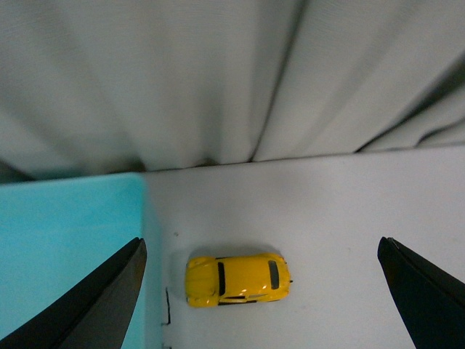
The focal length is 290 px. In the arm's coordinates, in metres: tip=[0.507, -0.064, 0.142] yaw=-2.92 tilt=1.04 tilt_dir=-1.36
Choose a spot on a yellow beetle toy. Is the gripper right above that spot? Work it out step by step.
Yellow beetle toy: at (237, 279)
Spot straight below the gripper: (232, 303)
Error right in the picture ~ 0.003 m
Error up in the picture ~ 0.019 m
Picture right, in the arm's axes = (cos(yaw), sin(yaw)) = (cos(-2.92), sin(-2.92)) = (-0.976, -0.220)
Picture up, in the arm's axes = (-sin(yaw), cos(yaw)) = (0.220, -0.976)
Move = error right * picture right + error up * picture up = 0.003 * (-0.976, -0.220) + 0.019 * (0.220, -0.976) = (0.001, -0.019) m
New position = tip + move = (0.507, -0.064) + (0.001, -0.019) = (0.508, -0.083) m
Length of the move = sqrt(0.001**2 + (-0.019)**2) = 0.019 m
Lined up (within 0.02 m)? 0.019 < 0.02, so yes
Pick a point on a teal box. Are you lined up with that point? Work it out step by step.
Teal box: at (65, 239)
Spot straight below the gripper: (232, 303)
Error right in the picture ~ -0.175 m
Error up in the picture ~ 0.061 m
Picture right, in the arm's axes = (cos(yaw), sin(yaw)) = (cos(-2.92), sin(-2.92)) = (-0.976, -0.220)
Picture up, in the arm's axes = (-sin(yaw), cos(yaw)) = (0.220, -0.976)
Move = error right * picture right + error up * picture up = -0.175 * (-0.976, -0.220) + 0.061 * (0.220, -0.976) = (0.184, -0.021) m
New position = tip + move = (0.507, -0.064) + (0.184, -0.021) = (0.691, -0.085) m
Length of the move = sqrt(0.184**2 + (-0.021)**2) = 0.185 m
Lined up (within 0.02 m)? 0.185 >= 0.02, so no
